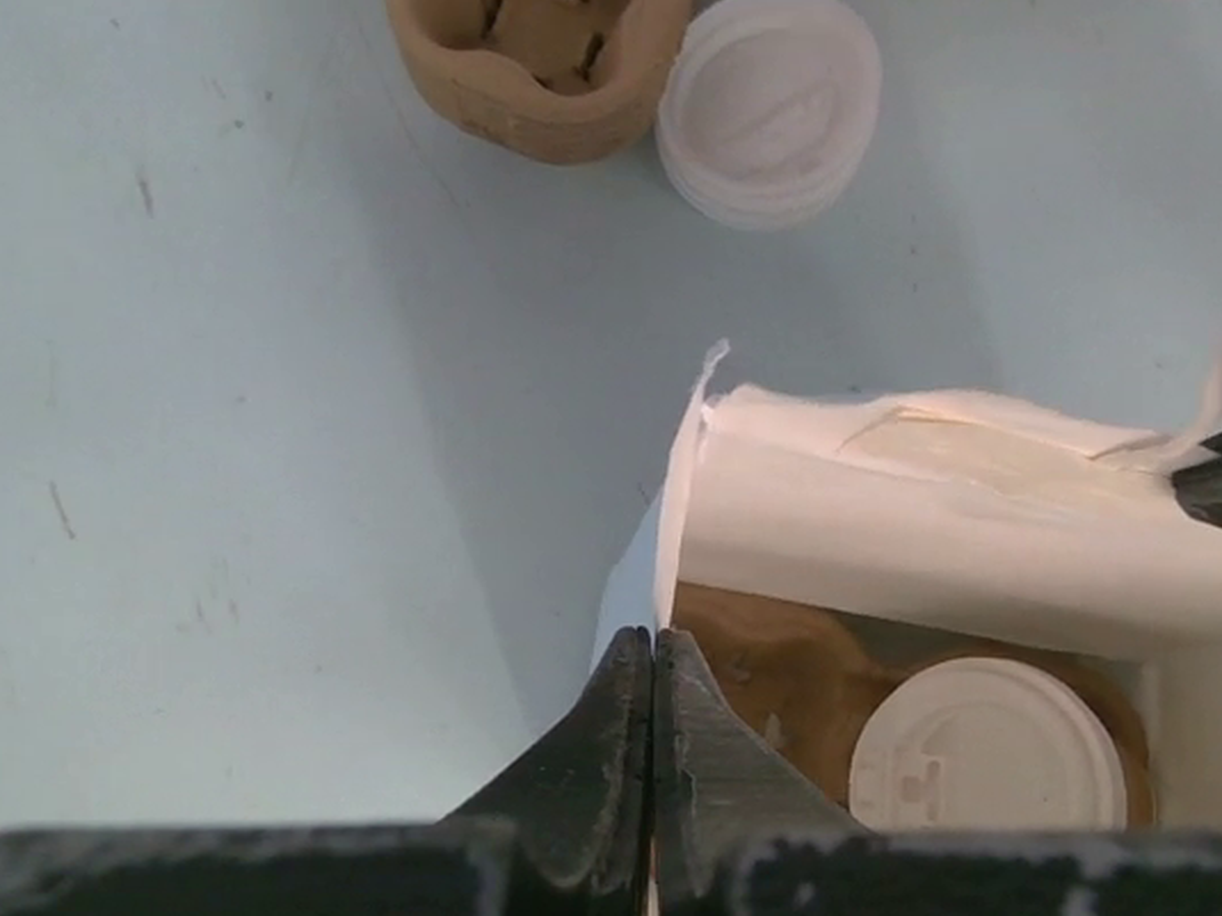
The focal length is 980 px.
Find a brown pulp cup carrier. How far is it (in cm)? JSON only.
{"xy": [535, 53], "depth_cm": 39.9}
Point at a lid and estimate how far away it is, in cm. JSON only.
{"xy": [985, 754], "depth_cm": 31.9}
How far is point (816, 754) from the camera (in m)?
0.358
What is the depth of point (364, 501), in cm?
41.3
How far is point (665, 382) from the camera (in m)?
0.430
